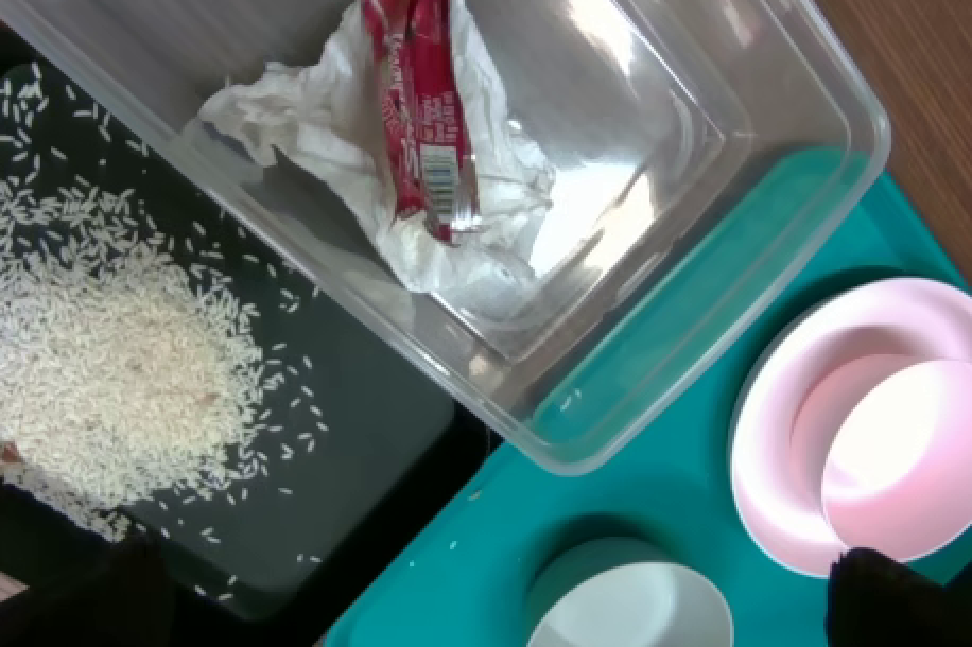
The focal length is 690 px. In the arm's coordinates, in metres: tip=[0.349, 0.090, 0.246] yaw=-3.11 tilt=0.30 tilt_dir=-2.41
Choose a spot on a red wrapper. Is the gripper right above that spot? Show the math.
Red wrapper: at (427, 94)
Where the gripper would land: (385, 281)
Offset right in the picture: about 0.018 m
Offset up in the picture: about 0.077 m
Picture right, in the arm's axes = (cos(yaw), sin(yaw)) = (cos(-3.11), sin(-3.11)) = (-1.000, -0.032)
Picture up, in the arm's axes = (-sin(yaw), cos(yaw)) = (0.032, -1.000)
Move = offset right * picture right + offset up * picture up = 0.018 * (-1.000, -0.032) + 0.077 * (0.032, -1.000) = (-0.016, -0.078) m
Goal = tip + move = (0.349, 0.090) + (-0.016, -0.078) = (0.333, 0.012) m
Distance to move = sqrt((-0.016)^2 + (-0.078)^2) = 0.080 m
Lined up (within 0.02 m)? 0.080 >= 0.02, so no
